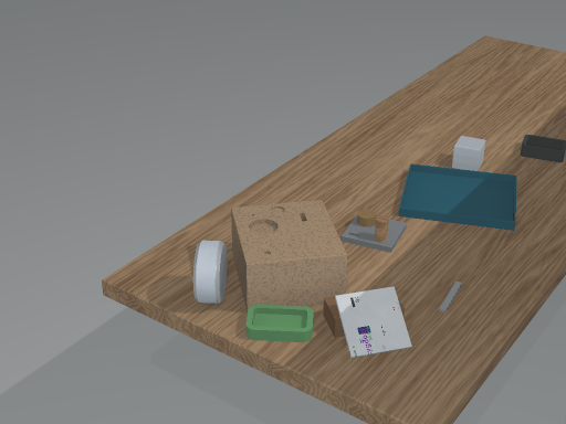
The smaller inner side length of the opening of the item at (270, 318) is 4 centimeters.
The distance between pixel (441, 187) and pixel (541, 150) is 23 centimeters.
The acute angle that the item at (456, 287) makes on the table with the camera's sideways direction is 63 deg.
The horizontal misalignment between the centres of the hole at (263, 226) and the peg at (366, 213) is 20 centimeters.
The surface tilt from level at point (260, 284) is 90 deg.
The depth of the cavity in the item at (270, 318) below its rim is 1 centimeter.
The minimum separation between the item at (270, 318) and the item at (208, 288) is 4 centimeters.
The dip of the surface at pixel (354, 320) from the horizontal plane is 33 deg.
